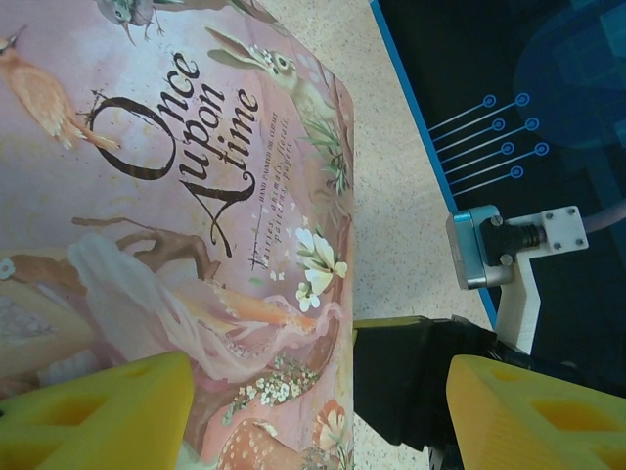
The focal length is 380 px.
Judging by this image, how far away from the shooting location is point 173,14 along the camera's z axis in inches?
5.52

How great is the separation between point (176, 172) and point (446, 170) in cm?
55.6

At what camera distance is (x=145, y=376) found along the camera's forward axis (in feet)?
0.25

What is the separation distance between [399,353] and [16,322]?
152mm

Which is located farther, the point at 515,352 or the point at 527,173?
the point at 527,173

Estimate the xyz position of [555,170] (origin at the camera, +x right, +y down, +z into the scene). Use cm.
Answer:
(33.4, -8.8, 52.1)

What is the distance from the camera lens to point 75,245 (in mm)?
94

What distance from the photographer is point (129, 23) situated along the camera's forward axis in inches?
4.90

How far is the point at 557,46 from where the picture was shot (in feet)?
1.62

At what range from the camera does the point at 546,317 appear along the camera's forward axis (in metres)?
0.56

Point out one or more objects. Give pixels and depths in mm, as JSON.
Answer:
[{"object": "tin lid", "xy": [197, 197], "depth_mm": 126}]

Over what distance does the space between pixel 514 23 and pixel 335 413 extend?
1.898 ft

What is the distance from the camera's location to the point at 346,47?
1.501 ft

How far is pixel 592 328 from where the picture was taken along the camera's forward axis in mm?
530

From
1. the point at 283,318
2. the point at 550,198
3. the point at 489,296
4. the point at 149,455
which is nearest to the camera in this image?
the point at 149,455

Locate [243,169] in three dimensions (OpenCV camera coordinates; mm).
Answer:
(-27, -25, 147)

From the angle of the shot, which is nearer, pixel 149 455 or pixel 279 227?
pixel 149 455

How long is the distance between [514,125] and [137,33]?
1.795 feet
